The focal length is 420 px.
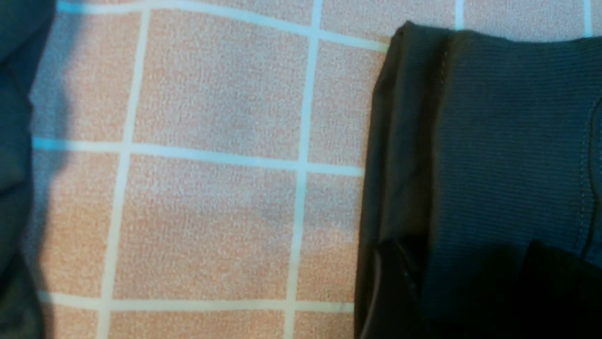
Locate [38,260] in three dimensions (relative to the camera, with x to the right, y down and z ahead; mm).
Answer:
(-65, 21, 105)

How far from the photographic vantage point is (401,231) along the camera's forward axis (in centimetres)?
11.3

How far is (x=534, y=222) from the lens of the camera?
113 mm

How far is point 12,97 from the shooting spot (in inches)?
4.00

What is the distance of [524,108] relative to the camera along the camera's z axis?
11.9 centimetres

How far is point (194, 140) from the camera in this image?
114 mm

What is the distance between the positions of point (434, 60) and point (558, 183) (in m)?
0.047

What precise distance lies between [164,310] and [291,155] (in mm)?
52

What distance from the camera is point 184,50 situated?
116 millimetres

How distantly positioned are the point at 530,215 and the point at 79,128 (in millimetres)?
120

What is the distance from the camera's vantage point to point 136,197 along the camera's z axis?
110mm

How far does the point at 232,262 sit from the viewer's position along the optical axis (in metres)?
0.113

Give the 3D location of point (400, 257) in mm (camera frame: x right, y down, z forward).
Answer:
(25, 21, 107)

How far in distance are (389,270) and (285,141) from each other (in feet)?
0.146

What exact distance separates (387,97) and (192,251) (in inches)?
2.66

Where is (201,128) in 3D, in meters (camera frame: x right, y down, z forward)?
(-0.027, -0.013, 0.115)

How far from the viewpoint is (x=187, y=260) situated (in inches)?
4.37
